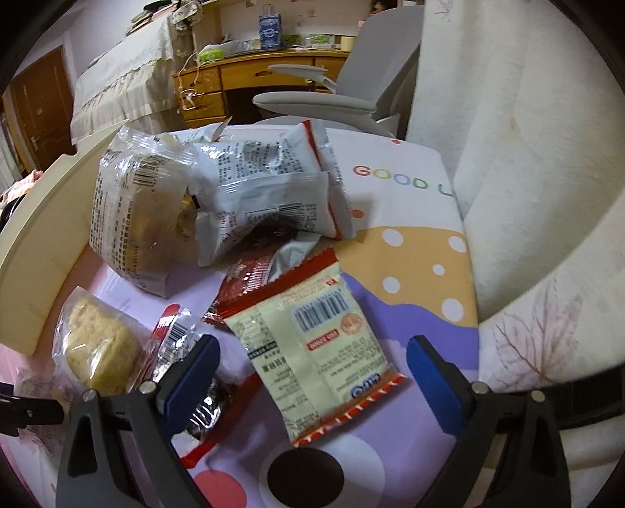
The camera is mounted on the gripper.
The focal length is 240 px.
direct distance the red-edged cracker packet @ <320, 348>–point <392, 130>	58.2 cm
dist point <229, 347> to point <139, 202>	10.9 cm
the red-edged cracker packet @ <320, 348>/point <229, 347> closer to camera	the red-edged cracker packet @ <320, 348>
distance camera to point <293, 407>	9.8 cm
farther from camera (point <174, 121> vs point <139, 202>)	point <174, 121>
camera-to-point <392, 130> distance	50.3 cm
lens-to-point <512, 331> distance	10.0 cm
